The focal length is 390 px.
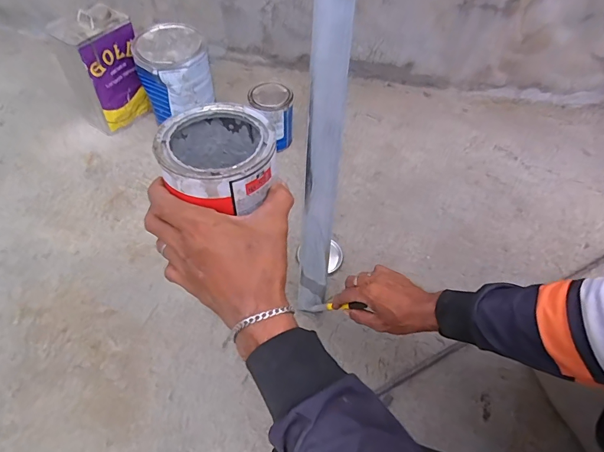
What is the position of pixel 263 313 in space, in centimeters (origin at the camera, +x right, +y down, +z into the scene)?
(-2.8, 6.3, 27.8)

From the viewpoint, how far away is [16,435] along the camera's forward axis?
57.7cm

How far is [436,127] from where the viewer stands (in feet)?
3.439

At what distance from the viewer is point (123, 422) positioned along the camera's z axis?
1.955 ft

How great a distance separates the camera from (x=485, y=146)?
100.7 centimetres

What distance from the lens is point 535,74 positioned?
105.7cm

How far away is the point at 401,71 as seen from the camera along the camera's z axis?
1115 mm

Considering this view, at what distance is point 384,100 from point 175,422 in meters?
0.928

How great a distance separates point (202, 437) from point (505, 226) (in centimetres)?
73.6

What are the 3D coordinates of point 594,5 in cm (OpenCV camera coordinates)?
(66.2, -50.0, 88.5)

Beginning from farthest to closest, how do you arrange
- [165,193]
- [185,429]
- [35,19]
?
[35,19], [185,429], [165,193]

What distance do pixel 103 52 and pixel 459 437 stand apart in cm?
100.6

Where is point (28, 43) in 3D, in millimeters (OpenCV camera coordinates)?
(-873, -582, 1219)

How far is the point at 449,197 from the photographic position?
0.900 m

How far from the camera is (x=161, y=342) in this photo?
669 mm

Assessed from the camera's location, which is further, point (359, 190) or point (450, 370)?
point (359, 190)

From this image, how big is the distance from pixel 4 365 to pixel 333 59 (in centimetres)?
70.5

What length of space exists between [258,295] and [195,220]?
7.9 centimetres

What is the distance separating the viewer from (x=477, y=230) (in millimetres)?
851

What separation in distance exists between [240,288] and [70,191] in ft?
2.468

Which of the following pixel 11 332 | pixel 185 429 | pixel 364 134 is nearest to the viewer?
pixel 185 429

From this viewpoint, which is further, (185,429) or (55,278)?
(55,278)
